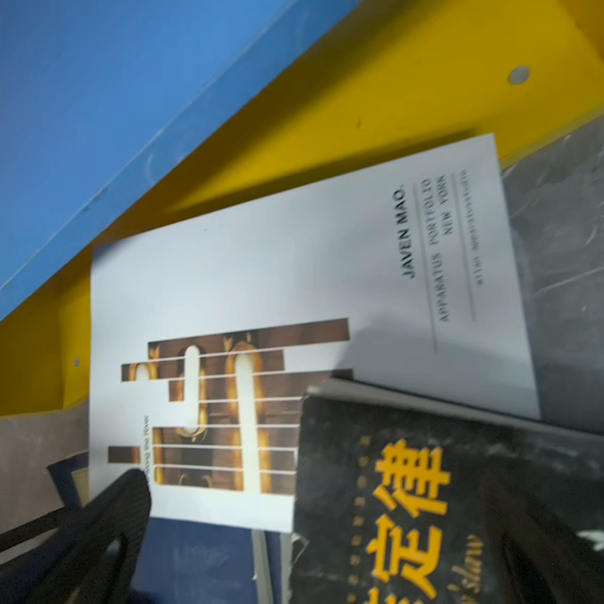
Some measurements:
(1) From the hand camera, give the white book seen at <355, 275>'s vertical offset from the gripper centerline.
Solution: Up by 0.016 m.
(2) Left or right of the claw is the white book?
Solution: Right.
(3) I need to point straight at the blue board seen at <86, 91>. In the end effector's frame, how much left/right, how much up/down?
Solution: Left by 0.085 m / up by 0.094 m.
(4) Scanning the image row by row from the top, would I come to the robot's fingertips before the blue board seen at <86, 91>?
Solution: No.
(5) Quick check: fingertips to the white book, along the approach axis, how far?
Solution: Roughly 0.099 m.
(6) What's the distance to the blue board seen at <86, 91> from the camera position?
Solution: Roughly 0.132 m.
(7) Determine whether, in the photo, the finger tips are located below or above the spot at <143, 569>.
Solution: Above.
